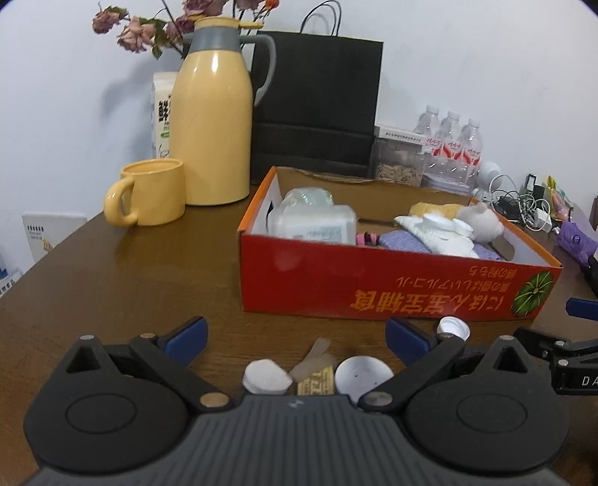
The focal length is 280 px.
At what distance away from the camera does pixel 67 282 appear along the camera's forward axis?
218 mm

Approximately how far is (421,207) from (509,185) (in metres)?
0.529

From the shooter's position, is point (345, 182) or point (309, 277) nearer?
point (309, 277)

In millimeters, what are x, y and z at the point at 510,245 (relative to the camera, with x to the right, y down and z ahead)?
(279, -5, 287)

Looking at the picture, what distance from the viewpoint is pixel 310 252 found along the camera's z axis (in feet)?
0.619

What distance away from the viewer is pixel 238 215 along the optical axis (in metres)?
0.397

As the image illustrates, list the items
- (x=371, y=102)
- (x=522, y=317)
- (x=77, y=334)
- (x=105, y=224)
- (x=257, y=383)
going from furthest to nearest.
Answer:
(x=371, y=102) > (x=105, y=224) > (x=522, y=317) > (x=77, y=334) > (x=257, y=383)

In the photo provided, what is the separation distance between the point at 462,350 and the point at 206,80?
427 millimetres

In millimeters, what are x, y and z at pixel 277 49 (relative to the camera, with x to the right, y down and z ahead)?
(-38, -388, 441)

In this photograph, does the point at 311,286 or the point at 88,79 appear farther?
the point at 88,79

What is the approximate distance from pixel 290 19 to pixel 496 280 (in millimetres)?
650

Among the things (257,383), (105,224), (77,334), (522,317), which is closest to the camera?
(257,383)

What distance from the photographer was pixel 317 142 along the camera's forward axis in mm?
517

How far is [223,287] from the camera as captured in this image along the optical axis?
24.7 centimetres

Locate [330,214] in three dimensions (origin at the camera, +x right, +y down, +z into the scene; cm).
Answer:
(3.2, -3.3, 26.4)

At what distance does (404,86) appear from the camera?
0.548m

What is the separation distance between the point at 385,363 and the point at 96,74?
911mm

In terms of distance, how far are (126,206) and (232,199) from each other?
17.1cm

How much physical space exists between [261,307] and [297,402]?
0.529ft

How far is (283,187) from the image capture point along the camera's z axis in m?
0.396

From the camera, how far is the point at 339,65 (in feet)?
1.462

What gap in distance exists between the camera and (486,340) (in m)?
0.202

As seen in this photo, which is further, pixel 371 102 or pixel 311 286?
pixel 371 102
